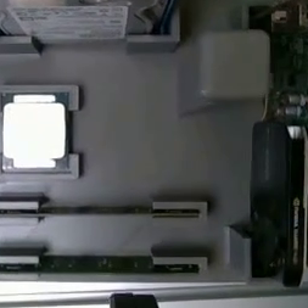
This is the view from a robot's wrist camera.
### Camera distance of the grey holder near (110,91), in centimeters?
Approx. 33.5 cm.

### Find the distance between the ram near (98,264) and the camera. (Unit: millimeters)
Approx. 324 mm.

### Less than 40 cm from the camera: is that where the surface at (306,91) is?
Yes.

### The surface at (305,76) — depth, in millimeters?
Approx. 272 mm.

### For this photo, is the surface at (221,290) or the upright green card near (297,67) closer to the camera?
The upright green card near (297,67).

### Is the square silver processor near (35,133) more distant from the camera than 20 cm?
Yes.

